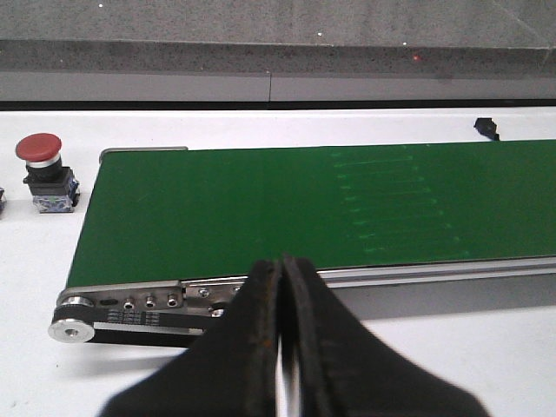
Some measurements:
From where the picture was taken, point (256, 334) is about 3.0 in away.
The distance from the camera to point (54, 350) is 12.9 in.
Out of point (326, 247) and point (529, 129), closest to the camera is point (326, 247).
Between point (519, 159) and point (494, 331), the one closer to the camera is point (494, 331).
The camera is separated from point (104, 186) by 14.5 in.
Measured point to point, point (104, 186) and point (256, 334) are 12.8 in apart.
The actual distance between point (494, 331) and point (529, 129) is close to 14.0 in.
